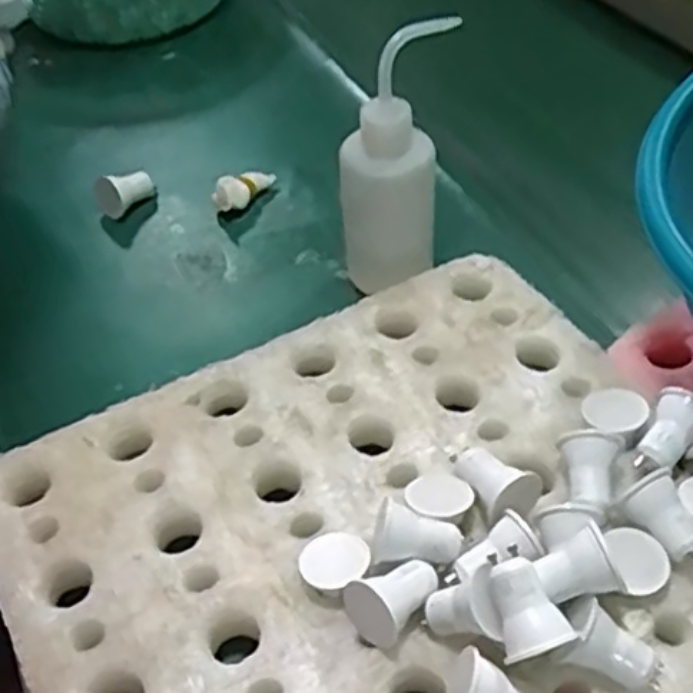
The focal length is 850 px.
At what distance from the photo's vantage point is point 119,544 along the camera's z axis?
43.6 cm

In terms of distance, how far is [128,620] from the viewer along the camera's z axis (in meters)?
0.405

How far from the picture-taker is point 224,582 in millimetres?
418

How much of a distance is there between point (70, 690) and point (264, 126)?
56.4cm

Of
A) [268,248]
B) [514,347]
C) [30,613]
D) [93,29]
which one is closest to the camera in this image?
[30,613]

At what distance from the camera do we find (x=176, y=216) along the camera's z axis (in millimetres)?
682

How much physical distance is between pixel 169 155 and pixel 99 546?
16.99 inches

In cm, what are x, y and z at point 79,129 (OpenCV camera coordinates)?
(-23.3, -18.8, 75.8)

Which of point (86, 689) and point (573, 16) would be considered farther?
point (573, 16)

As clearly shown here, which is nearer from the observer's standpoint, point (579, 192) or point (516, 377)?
point (516, 377)

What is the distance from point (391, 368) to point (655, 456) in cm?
16.1

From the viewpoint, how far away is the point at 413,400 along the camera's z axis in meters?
0.500

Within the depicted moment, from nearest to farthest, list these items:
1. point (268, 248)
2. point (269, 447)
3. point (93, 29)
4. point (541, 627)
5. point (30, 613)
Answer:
1. point (541, 627)
2. point (30, 613)
3. point (269, 447)
4. point (268, 248)
5. point (93, 29)

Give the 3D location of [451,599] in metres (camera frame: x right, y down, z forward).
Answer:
(0.049, 0.117, 0.383)

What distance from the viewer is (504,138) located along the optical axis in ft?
4.253

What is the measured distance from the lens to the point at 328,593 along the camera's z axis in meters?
0.411

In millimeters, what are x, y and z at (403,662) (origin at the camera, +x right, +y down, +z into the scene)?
(26, 148, 386)

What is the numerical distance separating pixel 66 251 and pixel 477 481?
1.289ft

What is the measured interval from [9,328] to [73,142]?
21.6 cm

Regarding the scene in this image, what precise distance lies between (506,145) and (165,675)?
1075 mm

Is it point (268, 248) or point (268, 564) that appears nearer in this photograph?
point (268, 564)

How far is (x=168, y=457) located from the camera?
0.478 m

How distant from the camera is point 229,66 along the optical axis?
81.3cm
